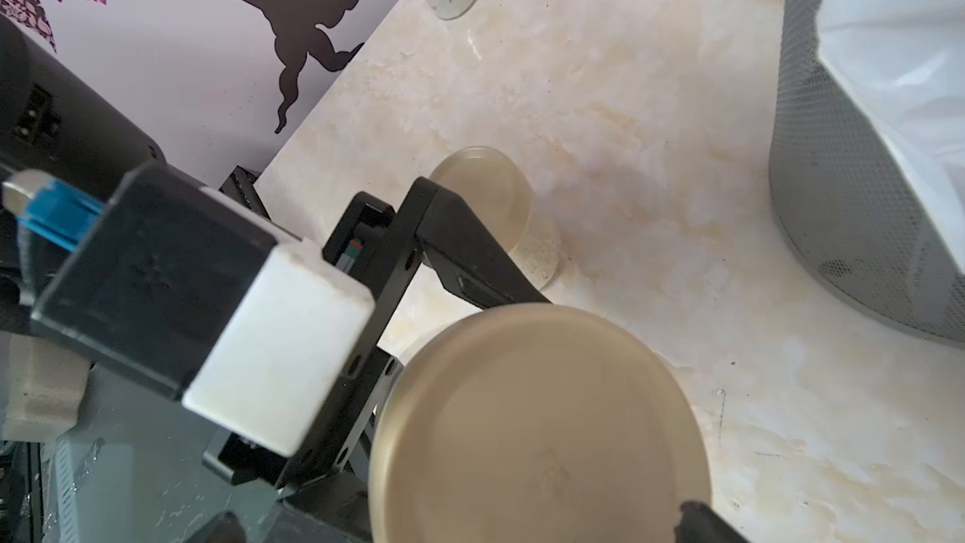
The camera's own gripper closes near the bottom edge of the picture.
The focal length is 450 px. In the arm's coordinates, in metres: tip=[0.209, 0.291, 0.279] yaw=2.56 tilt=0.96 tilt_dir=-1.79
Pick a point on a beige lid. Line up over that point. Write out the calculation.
Beige lid: at (541, 459)
Spot straight below the gripper: (475, 533)
Offset right in the image ≈ 0.013 m
Offset up in the image ≈ 0.015 m
Image right, in the arm's axes = (cos(yaw), sin(yaw)) = (cos(2.56), sin(2.56)) = (-0.836, 0.549)
Image up, in the arm's axes = (-sin(yaw), cos(yaw)) = (-0.549, -0.836)
Move = offset right * image right + offset up * image up = 0.013 * (-0.836, 0.549) + 0.015 * (-0.549, -0.836) = (-0.019, -0.005) m
New position = tip + move = (0.209, 0.291) + (-0.019, -0.005) = (0.190, 0.286) m
Distance to move = sqrt((-0.019)^2 + (-0.005)^2) = 0.01965 m
Lined up before the move (within 0.02 m)? 0.01965 < 0.02, so yes
